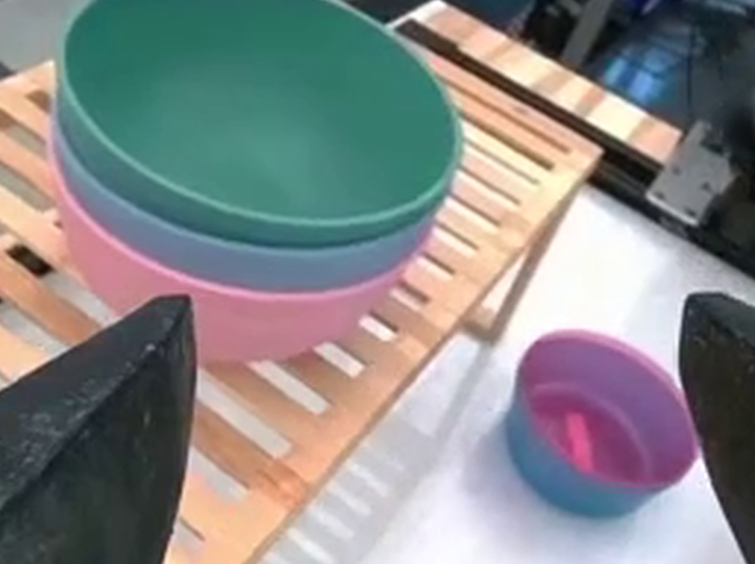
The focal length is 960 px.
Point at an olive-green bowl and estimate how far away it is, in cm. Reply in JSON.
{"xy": [259, 116], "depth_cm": 40.0}
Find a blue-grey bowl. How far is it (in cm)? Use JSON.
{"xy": [304, 268], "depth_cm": 31.1}
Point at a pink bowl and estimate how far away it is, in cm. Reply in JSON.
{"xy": [251, 324], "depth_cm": 32.8}
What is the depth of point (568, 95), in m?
1.015
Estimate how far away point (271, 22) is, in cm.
39.9
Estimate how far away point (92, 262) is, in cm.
33.5
